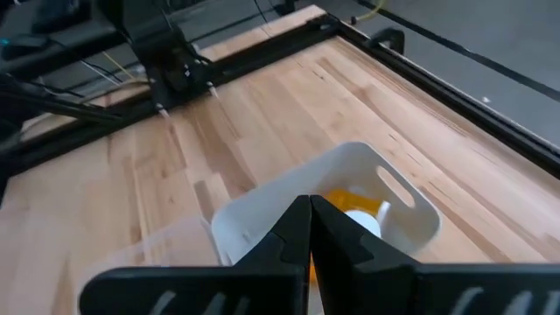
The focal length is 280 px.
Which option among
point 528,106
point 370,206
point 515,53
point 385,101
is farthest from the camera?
point 515,53

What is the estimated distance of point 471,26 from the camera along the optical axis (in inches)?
83.98

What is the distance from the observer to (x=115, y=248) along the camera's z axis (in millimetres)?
384

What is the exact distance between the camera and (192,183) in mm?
437

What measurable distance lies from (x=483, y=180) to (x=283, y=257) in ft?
1.262

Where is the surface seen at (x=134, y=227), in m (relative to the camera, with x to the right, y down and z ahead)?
(-0.217, 0.098, 0.402)

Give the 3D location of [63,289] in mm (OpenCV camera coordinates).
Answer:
(-285, 167, 358)

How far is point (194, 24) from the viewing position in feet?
9.485

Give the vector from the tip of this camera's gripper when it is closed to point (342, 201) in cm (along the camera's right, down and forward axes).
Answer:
(5.7, 3.3, 23.2)

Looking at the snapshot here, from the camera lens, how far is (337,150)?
0.327m

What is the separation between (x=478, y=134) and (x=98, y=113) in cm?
64.4

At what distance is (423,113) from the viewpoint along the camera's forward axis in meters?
0.447

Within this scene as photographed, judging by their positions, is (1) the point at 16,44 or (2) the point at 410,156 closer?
(2) the point at 410,156

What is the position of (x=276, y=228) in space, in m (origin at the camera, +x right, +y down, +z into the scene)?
(-0.003, 0.019, 0.076)

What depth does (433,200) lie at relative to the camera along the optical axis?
0.349 meters

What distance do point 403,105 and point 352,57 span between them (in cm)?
17.6

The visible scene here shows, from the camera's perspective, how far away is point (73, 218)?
1.423 ft

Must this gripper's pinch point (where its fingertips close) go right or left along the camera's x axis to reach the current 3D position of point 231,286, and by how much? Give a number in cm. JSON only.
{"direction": "left", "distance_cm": 1.7}

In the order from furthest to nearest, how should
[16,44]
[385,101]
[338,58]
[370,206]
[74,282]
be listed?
[16,44] > [338,58] > [385,101] > [74,282] > [370,206]

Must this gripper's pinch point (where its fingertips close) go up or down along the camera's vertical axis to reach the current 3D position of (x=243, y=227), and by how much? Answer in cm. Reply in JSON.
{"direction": "down", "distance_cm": 6.2}

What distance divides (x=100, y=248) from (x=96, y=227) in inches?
1.58

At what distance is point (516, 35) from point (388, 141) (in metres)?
2.288

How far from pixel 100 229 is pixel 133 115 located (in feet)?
0.783

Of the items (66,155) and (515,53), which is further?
(515,53)

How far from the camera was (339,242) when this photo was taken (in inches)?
2.67

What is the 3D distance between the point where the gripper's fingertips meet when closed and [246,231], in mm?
251

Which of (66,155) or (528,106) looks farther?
(528,106)
